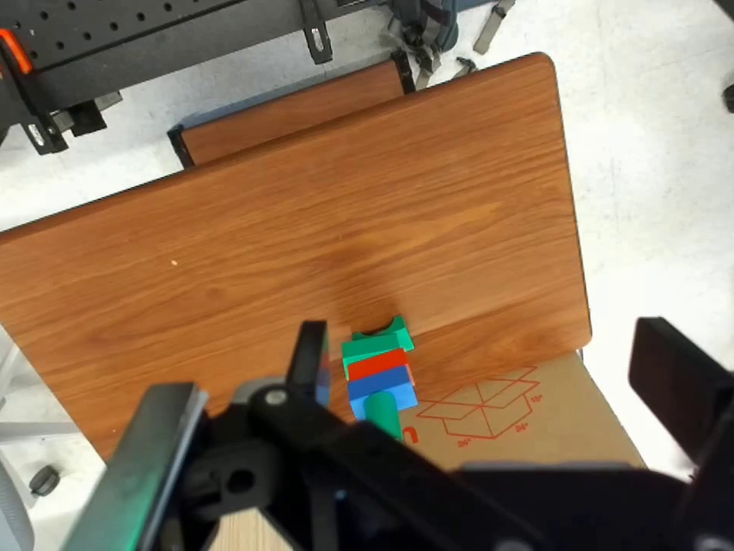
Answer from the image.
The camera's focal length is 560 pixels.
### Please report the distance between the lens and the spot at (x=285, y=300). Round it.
About 60cm.

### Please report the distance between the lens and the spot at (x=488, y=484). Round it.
About 9cm.

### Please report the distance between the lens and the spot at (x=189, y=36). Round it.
About 52cm.

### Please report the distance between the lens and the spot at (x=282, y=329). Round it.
About 62cm.

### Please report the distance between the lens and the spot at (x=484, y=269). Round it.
About 61cm.

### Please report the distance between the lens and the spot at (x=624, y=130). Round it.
About 135cm.

